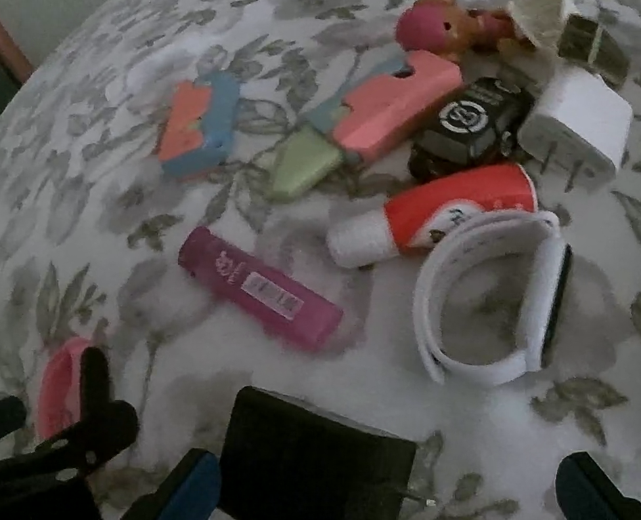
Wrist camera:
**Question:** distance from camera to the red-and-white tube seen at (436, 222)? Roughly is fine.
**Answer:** Looks like 13 centimetres.

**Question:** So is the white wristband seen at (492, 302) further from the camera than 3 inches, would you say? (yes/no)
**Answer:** yes

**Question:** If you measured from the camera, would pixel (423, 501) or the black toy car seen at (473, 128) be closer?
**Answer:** That would be pixel (423, 501).

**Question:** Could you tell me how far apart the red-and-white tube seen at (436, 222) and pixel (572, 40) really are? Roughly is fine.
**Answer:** I get 10 centimetres.

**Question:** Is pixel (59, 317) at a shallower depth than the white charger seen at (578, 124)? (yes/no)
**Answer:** no

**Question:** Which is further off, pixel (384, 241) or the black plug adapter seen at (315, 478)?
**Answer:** Probably pixel (384, 241).

